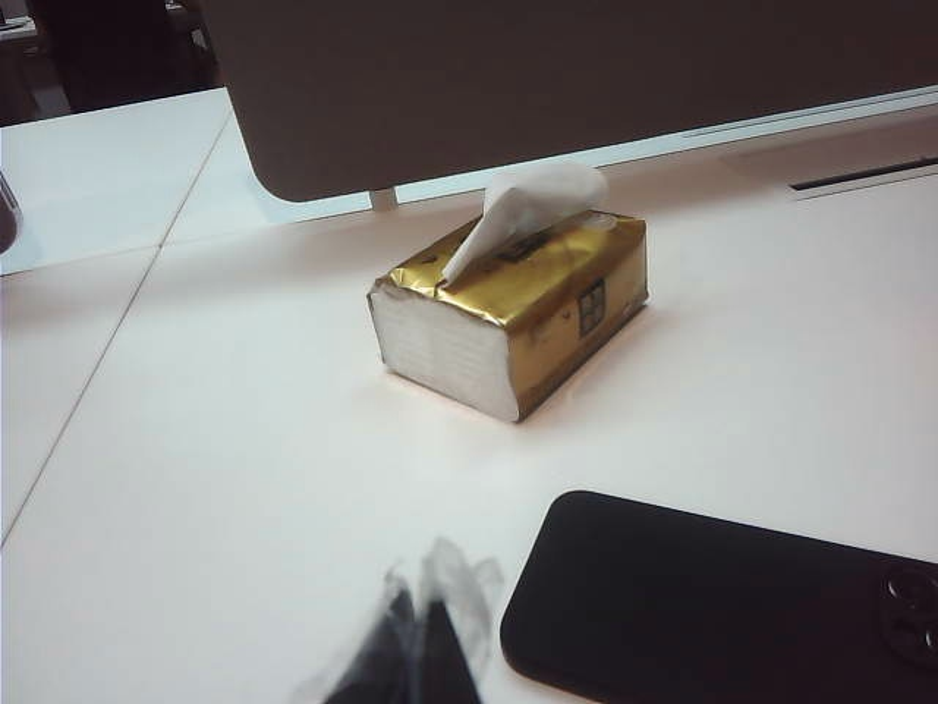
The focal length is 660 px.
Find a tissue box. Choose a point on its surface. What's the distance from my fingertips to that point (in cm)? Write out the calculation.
Where the fingertips would meet: at (416, 620), depth ~ 9.5 cm
Tissue box: at (493, 341), depth ~ 31.1 cm
Forward = object depth - fingertip depth = 31.1 - 9.5 = 21.6 cm
Right of the fingertips ~ 1.5 cm
Down from the fingertips ~ -4.4 cm
Distance = sqrt(forward**2 + right**2 + down**2) = sqrt(21.6**2 + 1.5**2 + (-4.4)**2) = 22.1 cm
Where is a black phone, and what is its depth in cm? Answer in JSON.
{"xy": [642, 605], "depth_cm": 23.0}
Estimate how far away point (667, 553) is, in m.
0.246
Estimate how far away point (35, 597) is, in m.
0.281
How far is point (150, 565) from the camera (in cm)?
28.8
